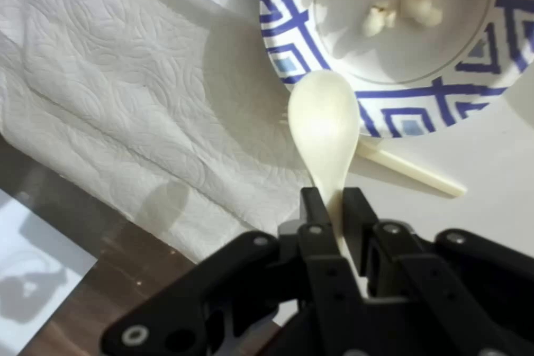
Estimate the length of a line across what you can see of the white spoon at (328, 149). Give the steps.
Physical size: about 7.3 cm
Edges: (317, 71), (340, 234)
Size in pixels = sqrt((340 - 317)^2 + (234 - 71)^2) = 165 px
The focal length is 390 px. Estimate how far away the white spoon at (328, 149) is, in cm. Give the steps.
Depth = focal length * physical size / size in pixels = 390 * 7.3 / 165 = 17.3 cm
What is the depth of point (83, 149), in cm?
40.1
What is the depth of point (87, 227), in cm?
186.3
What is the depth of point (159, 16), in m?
0.286
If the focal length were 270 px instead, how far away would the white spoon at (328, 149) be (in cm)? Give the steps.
Depth = focal length * physical size / size in pixels = 270 * 7.3 / 165 = 11.9 cm
